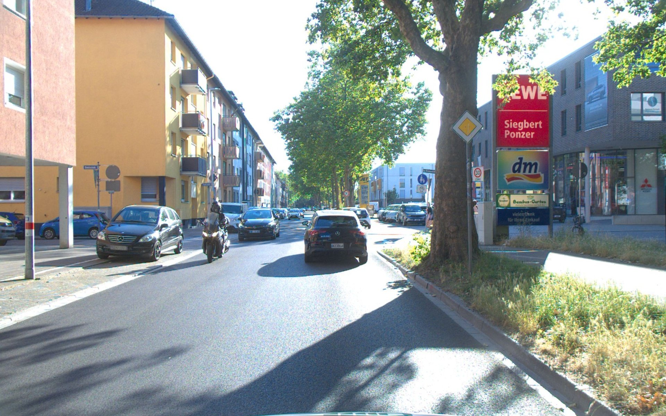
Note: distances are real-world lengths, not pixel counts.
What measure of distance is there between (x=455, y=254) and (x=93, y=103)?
28.6 meters

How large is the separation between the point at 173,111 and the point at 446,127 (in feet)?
88.9

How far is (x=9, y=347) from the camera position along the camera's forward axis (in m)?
6.52

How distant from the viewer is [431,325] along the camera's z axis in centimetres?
741

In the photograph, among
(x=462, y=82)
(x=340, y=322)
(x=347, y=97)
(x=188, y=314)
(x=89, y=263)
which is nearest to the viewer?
(x=340, y=322)

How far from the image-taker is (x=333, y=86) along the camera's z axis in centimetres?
5243

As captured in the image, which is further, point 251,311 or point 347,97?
point 347,97

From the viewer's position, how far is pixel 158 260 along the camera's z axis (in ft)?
56.2

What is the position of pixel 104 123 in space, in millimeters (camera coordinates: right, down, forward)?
(-14071, -4680, 33701)

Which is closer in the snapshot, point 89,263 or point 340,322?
point 340,322

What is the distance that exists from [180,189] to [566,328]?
34.6 meters

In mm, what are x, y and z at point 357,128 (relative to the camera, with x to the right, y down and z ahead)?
(1720, -6652, 51360)

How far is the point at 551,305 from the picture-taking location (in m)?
7.08

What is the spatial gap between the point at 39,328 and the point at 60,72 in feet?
48.6

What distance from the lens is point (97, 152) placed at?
110 ft

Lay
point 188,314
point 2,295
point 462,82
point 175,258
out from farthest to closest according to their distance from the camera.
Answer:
point 175,258
point 462,82
point 2,295
point 188,314

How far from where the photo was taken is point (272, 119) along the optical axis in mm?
52969

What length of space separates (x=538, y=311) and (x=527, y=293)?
620 mm

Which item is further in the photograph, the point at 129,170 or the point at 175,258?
the point at 129,170

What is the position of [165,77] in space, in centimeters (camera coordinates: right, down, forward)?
(-1045, -735, 3391)

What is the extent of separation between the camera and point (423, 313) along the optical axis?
823cm

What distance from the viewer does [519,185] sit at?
828 inches

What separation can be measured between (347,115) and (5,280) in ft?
129
